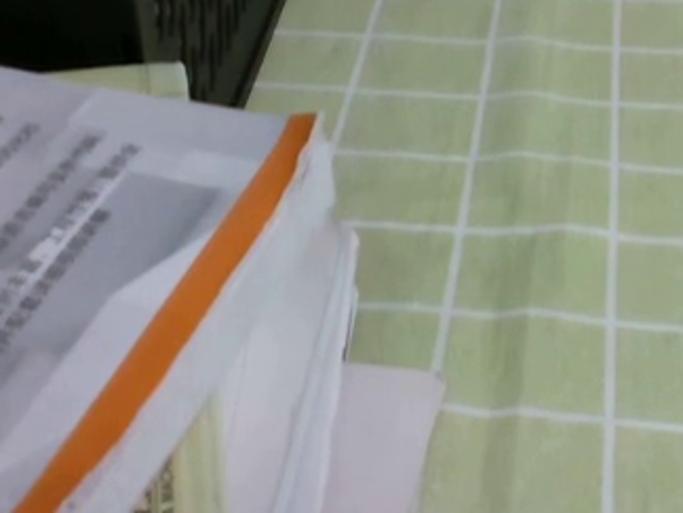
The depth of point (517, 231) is 40 cm.
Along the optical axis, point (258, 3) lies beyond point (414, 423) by 15 cm.
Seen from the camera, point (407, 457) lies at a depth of 32 cm.
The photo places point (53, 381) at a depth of 20 cm.
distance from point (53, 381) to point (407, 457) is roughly 14 cm
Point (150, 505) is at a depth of 21 cm.
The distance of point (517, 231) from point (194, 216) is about 19 cm.
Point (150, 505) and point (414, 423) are 13 cm apart.
